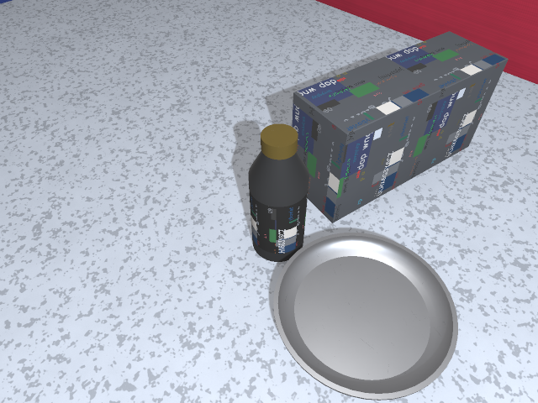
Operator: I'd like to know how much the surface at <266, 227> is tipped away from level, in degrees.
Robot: 90 degrees.
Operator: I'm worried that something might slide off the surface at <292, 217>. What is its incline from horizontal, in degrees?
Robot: 90 degrees.
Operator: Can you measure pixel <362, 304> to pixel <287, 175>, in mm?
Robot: 143 mm.
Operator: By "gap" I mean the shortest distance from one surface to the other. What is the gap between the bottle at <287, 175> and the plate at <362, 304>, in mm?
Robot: 5 mm.
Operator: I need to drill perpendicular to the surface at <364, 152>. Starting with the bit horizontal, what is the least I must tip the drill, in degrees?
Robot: 0 degrees.
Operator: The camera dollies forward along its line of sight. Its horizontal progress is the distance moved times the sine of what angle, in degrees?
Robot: 42 degrees.
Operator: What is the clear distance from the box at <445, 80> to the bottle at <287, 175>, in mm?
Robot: 35 mm.
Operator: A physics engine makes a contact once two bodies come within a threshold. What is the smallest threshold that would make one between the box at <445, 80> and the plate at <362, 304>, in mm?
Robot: 27 mm.
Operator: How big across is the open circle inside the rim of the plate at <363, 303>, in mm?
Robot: 151 mm.
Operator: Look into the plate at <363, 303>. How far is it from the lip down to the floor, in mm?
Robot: 14 mm.
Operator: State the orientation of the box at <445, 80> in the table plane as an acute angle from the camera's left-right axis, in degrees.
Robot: 34 degrees.
